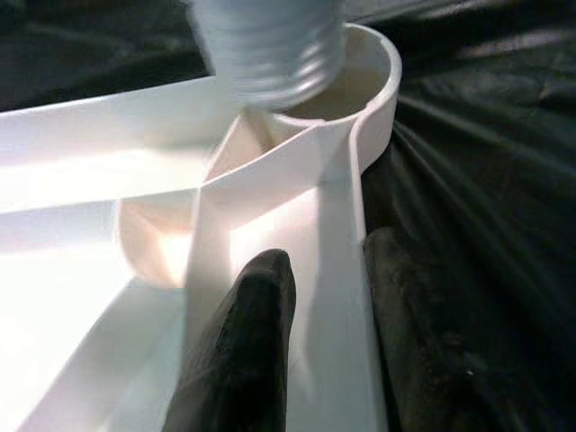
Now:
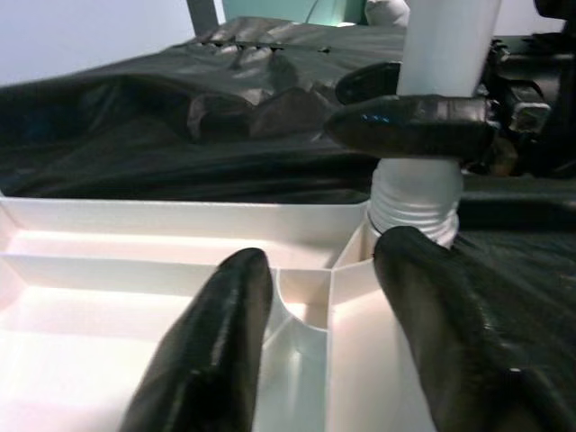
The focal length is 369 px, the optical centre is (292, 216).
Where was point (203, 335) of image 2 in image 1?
on the gripper
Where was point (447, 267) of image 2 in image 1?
on the gripper
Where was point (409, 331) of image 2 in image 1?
on the gripper
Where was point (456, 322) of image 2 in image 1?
on the gripper
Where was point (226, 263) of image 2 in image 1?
on the gripper
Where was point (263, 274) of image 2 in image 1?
on the gripper
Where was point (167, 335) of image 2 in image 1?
on the gripper
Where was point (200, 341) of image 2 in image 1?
on the gripper
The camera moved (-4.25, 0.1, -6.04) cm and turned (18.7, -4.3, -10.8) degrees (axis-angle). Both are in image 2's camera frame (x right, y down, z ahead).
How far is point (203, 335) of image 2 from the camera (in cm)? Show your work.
Match in image 1: it moves with the camera, so can't triangulate
Estimated depth ≈ 6.2 cm
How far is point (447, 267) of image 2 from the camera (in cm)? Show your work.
Match in image 1: it moves with the camera, so can't triangulate
Estimated depth ≈ 7.2 cm
